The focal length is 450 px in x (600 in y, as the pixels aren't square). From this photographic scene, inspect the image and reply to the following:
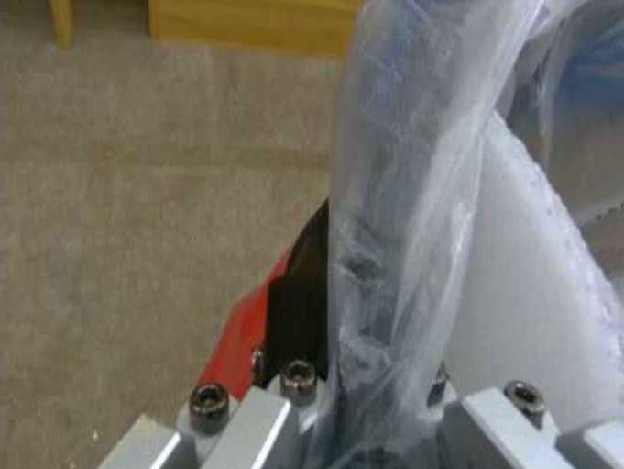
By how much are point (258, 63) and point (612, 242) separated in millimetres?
832

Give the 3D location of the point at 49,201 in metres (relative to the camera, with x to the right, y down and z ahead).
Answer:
(-0.393, -0.037, 0.647)

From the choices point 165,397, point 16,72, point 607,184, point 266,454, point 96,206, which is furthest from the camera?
point 16,72

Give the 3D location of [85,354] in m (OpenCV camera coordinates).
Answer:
(-0.287, 0.113, 0.543)

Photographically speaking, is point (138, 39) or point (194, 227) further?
point (138, 39)

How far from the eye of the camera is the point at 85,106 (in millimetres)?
765

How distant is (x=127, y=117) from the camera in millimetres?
776

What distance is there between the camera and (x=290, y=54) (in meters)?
0.99

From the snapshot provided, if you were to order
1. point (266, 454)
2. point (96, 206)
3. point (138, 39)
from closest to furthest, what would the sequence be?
point (266, 454) < point (96, 206) < point (138, 39)

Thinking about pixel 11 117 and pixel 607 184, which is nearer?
pixel 607 184

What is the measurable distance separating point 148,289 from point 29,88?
0.39 m

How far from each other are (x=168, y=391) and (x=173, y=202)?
0.25 m

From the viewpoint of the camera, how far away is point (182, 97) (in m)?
0.83

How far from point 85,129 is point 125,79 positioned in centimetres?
12.6

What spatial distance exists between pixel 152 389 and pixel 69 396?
0.10 metres

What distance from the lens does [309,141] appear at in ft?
2.80

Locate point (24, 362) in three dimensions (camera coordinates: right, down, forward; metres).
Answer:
(-0.351, 0.117, 0.518)

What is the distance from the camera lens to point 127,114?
0.78m

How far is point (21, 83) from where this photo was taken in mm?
757

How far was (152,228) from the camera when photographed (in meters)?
0.67

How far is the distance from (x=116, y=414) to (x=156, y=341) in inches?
3.42

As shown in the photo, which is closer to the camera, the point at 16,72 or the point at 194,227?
the point at 194,227

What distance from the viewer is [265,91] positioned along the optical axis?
0.90 metres
